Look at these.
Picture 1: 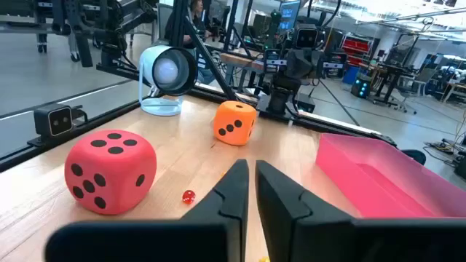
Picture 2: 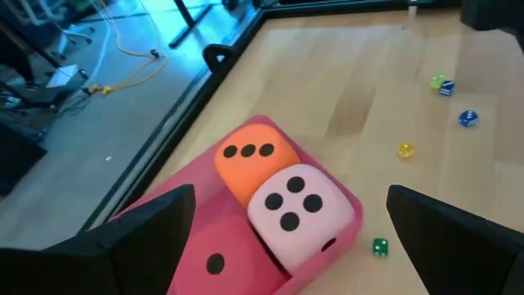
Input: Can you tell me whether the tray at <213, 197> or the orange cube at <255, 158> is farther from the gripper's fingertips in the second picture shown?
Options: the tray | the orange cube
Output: the tray
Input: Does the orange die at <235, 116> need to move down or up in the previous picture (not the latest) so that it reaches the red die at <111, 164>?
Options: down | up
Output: down
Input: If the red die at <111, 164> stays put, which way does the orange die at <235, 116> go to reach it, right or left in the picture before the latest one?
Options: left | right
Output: left
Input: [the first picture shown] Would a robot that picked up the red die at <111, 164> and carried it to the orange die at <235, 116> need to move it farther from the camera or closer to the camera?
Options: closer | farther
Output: farther
